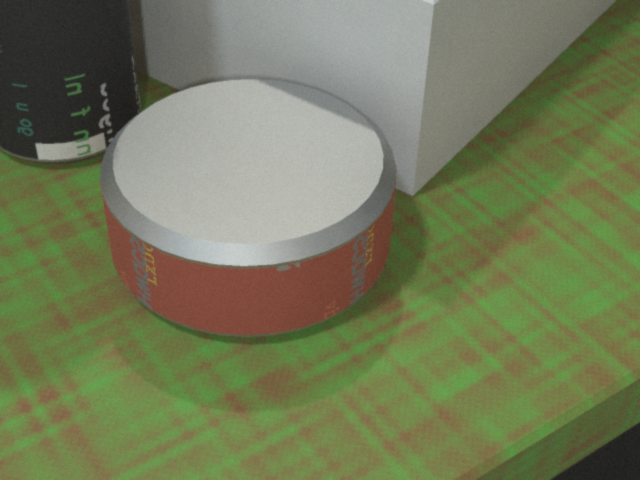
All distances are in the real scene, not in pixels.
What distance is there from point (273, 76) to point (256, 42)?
13 millimetres

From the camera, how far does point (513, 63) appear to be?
1.172 ft

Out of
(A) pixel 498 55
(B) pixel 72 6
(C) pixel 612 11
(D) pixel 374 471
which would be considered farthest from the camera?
(C) pixel 612 11

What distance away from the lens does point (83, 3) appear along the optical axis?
30.1 centimetres

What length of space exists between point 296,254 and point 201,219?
0.089 feet

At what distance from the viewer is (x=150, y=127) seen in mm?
296

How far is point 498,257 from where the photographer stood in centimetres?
31.0

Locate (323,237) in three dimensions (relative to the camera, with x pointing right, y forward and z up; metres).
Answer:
(0.001, 0.265, 0.001)

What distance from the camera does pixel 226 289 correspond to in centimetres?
26.5

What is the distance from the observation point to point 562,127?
36.2cm

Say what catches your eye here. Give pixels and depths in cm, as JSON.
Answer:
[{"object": "can", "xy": [249, 207], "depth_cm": 27.1}]

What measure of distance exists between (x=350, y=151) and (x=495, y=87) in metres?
0.086

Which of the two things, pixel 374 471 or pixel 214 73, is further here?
pixel 214 73

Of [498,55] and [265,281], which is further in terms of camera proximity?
[498,55]

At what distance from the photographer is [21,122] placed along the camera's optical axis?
323 mm

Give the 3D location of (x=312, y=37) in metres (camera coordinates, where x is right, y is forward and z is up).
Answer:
(-0.002, 0.318, 0.064)

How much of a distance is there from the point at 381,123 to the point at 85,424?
13.1 cm

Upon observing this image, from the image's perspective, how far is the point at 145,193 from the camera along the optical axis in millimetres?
274
